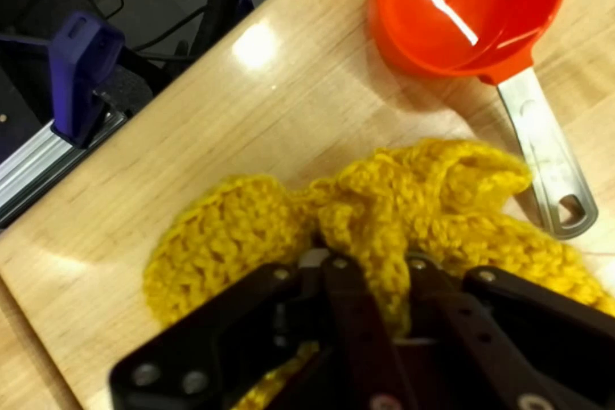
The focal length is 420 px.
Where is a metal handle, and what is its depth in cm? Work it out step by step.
Pixel: (544, 136)
Endpoints: (521, 72), (576, 236)
Apparent size = sqrt((576 - 521)**2 + (236 - 72)**2) = 173 px
True size ~ 6.9 cm
Depth = focal length * true size / apparent size = 420 * 6.9 / 173 = 16.8 cm
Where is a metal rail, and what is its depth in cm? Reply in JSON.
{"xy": [20, 165], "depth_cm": 29.0}
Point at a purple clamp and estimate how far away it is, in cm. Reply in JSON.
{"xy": [78, 73], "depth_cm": 24.0}
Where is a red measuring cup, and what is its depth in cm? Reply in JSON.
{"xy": [452, 45], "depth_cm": 17.3}
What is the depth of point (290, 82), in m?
0.19
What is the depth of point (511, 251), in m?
0.15
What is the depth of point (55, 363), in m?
0.22
